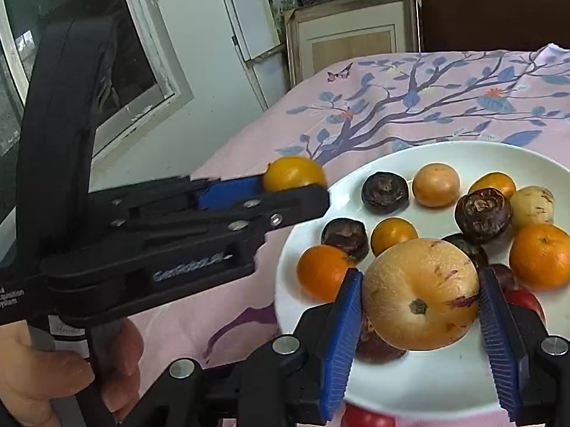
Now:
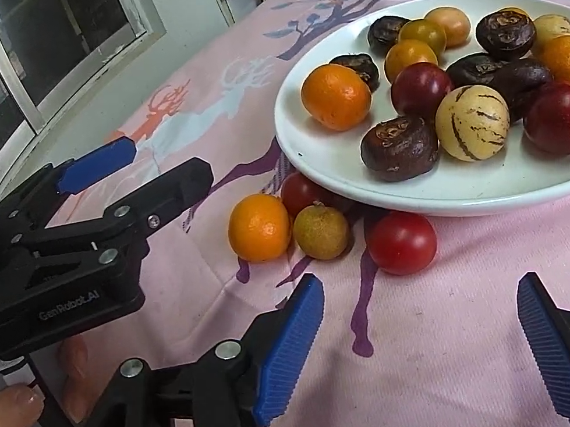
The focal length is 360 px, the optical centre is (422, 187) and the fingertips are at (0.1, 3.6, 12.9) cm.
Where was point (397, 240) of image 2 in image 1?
[364, 420]
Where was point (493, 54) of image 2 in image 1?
[469, 238]
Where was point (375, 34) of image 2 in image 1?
[367, 194]
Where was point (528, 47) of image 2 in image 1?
[503, 231]
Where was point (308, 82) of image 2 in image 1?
[301, 264]
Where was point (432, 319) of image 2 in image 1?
out of view
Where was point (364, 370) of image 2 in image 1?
out of view
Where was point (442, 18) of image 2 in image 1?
[432, 179]
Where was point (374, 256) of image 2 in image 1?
out of view
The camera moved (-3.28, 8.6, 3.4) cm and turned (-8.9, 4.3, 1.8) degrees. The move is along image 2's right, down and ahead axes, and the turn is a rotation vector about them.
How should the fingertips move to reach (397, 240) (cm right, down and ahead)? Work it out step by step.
In image 1: (364, 420)
Lens distortion: too large to triangulate
Depth by eye ≈ 15.4 cm
Right of the camera = (x - centre x) * depth / focal length = (397 - 422) * 15.4 / 360 = -1.1 cm
Down from the camera = (y - centre y) * depth / focal length = (240 - 187) * 15.4 / 360 = 2.3 cm
From the fingertips = (right, down, depth) - fingertips = (-1.1, 2.3, 15.4) - (0.1, 3.6, 12.9) = (-1.2, -1.3, 2.5) cm
Between the fingers? no
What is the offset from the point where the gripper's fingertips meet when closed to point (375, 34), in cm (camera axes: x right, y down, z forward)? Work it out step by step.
In image 1: (367, 194)
Lens distortion: too large to triangulate
Depth by eye ≈ 28.2 cm
Right of the camera ≈ -4.0 cm
Down from the camera ≈ -12.9 cm
From the fingertips = (right, down, depth) - fingertips = (-4.0, -12.9, 28.2) - (0.1, 3.6, 12.9) = (-4.1, -16.5, 15.3) cm
Between the fingers? no
